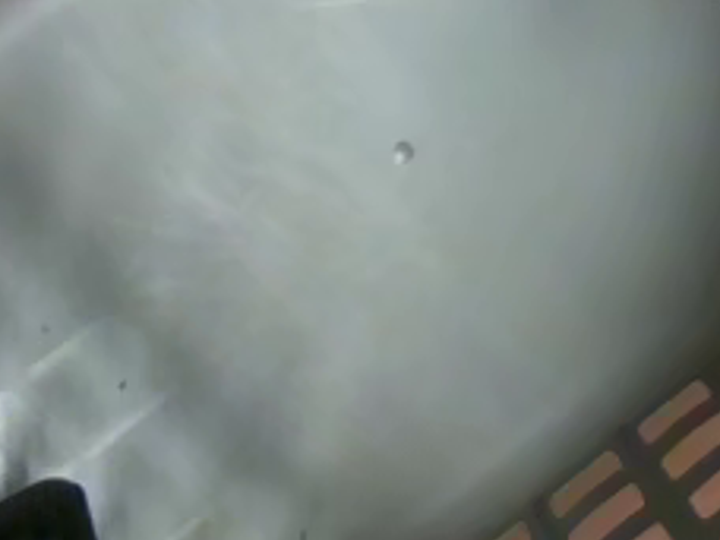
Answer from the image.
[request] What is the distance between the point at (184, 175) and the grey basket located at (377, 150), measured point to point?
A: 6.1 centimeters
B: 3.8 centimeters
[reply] A
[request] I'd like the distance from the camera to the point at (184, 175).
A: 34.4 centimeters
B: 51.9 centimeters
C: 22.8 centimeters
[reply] A
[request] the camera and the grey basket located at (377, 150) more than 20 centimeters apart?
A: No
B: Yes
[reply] B
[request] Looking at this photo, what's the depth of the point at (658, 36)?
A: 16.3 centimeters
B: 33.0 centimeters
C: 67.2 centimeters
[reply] B
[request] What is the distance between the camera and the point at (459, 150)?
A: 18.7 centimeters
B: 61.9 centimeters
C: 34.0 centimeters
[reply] C
